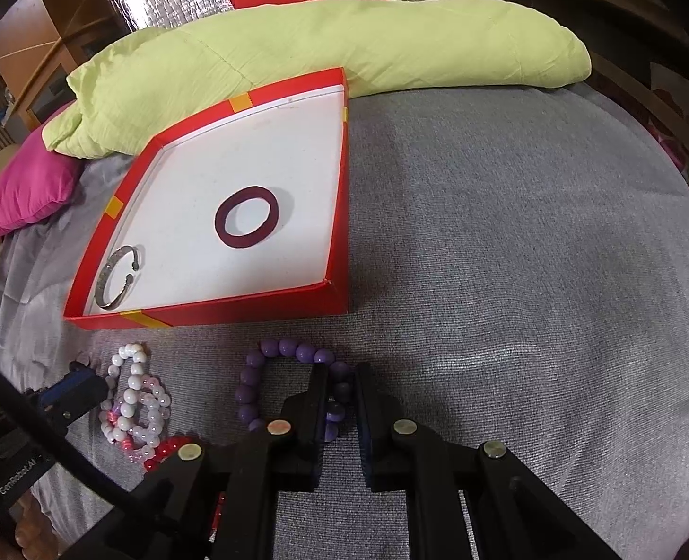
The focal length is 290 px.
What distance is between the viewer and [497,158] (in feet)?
0.592

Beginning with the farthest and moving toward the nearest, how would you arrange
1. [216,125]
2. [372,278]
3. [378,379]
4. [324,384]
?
[216,125] > [372,278] > [378,379] > [324,384]

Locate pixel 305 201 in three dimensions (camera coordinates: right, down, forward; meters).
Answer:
(-0.025, -0.051, 0.181)

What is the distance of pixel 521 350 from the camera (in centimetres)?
11.2

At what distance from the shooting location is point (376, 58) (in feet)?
0.764

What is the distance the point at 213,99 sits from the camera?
0.277 metres

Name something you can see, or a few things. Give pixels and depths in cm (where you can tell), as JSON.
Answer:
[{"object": "dark red ring bracelet", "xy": [247, 224]}, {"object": "white bead bracelet", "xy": [127, 388]}, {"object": "light green quilt", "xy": [333, 43]}, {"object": "red box lid", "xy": [220, 315], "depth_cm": 14.1}, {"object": "magenta pillow", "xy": [26, 194]}, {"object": "purple bead bracelet", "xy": [252, 386]}]

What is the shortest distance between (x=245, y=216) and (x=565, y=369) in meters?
0.207

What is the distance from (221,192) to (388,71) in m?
0.205

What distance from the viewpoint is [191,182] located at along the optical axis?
0.781ft

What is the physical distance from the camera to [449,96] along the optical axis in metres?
0.243

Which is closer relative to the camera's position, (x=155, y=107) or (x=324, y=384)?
(x=324, y=384)

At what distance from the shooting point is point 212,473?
0.188ft

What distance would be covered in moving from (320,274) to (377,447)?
0.097 meters

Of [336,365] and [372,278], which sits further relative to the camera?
[372,278]

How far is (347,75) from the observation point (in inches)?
9.85

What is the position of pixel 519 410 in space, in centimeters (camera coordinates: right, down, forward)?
(7.6, 5.4, 9.9)

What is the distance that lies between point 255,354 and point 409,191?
0.433 ft
